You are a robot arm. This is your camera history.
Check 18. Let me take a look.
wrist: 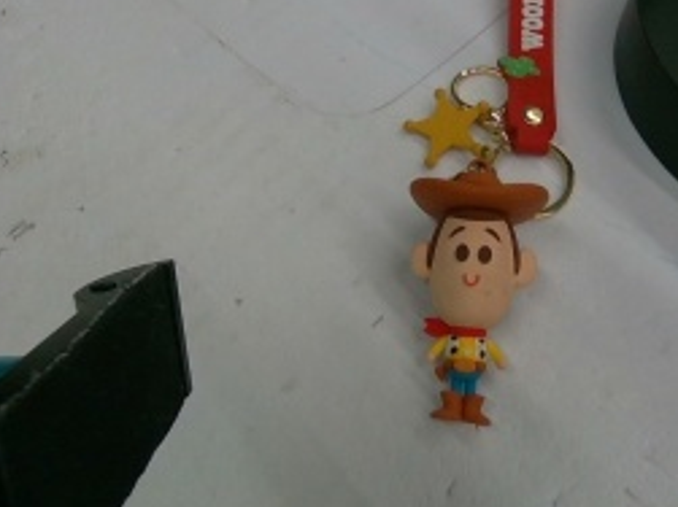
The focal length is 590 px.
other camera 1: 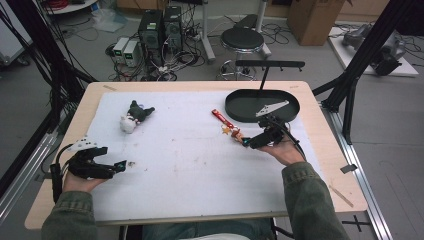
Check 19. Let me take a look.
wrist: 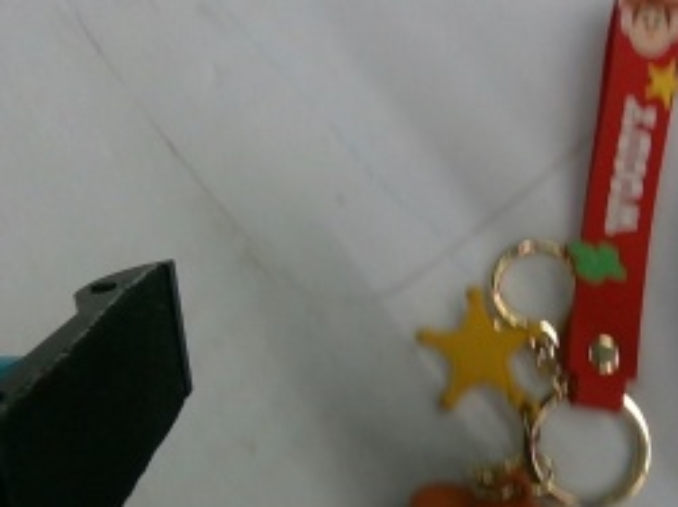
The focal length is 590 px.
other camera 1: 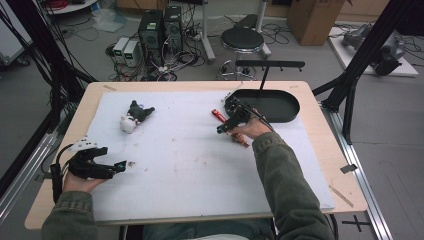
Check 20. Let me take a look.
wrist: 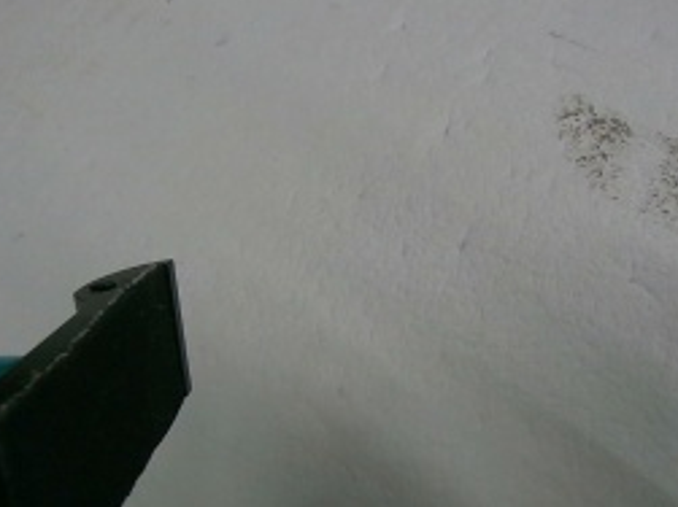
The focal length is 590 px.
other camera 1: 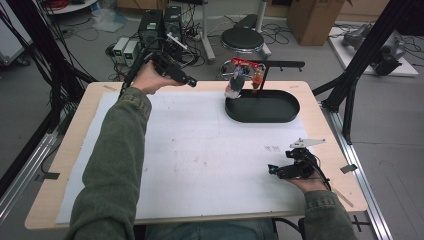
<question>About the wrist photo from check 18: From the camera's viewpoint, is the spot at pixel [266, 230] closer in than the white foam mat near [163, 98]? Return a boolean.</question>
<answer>true</answer>
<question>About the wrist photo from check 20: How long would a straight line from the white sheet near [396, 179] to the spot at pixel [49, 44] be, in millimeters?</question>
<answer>The actual distance between the white sheet near [396, 179] and the spot at pixel [49, 44] is close to 133 millimeters.</answer>
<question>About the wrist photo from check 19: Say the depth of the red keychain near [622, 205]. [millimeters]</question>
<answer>The camera's distance to the red keychain near [622, 205] comes out to 137 millimeters.</answer>
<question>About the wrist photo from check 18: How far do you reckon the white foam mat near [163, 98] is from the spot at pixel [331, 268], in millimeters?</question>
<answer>Measured in 3D, the distance from the white foam mat near [163, 98] to the spot at pixel [331, 268] is 98 millimeters.</answer>
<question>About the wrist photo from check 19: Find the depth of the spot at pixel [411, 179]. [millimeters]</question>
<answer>The distance between the lens and the spot at pixel [411, 179] is 154 millimeters.</answer>
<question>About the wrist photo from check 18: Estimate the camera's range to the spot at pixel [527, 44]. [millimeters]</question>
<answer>From the lens, the spot at pixel [527, 44] is about 208 millimeters away.</answer>
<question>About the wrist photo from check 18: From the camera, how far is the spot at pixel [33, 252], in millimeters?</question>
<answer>The spot at pixel [33, 252] has a depth from the camera of 207 millimeters.</answer>
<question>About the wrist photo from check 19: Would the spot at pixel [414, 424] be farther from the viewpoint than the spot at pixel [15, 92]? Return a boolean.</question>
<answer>false</answer>
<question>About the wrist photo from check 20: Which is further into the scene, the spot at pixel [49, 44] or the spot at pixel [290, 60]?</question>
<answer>Of the spot at pixel [49, 44] and the spot at pixel [290, 60], the more remote from the camera is the spot at pixel [49, 44].</answer>
